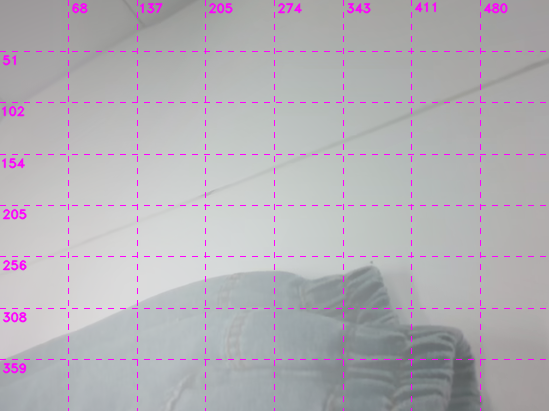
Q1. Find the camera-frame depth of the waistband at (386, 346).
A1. Looking through the camera, the waistband at (386, 346) is about 218 mm away.

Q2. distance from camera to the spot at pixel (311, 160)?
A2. Relative to the camera, the spot at pixel (311, 160) sits at a depth of 396 mm.

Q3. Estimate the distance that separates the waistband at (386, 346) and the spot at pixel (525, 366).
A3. The segment joining the waistband at (386, 346) and the spot at pixel (525, 366) has a length of 54 mm.

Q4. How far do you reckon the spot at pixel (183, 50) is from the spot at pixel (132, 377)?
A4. Between the spot at pixel (183, 50) and the spot at pixel (132, 377), the distance is 580 mm.

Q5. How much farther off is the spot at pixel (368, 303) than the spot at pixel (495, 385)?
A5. Taking the spot at pixel (495, 385) as the reference, the spot at pixel (368, 303) is farther away by 42 mm.

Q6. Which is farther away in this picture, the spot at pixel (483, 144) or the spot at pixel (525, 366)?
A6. When the spot at pixel (483, 144) and the spot at pixel (525, 366) are compared by camera distance, the farther is the spot at pixel (483, 144).

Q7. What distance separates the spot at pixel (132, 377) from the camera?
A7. Relative to the camera, the spot at pixel (132, 377) sits at a depth of 297 mm.

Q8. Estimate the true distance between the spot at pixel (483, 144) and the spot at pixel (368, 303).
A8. The estimated distance from the spot at pixel (368, 303) to the spot at pixel (483, 144) is 125 mm.

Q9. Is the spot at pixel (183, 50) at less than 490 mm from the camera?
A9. no

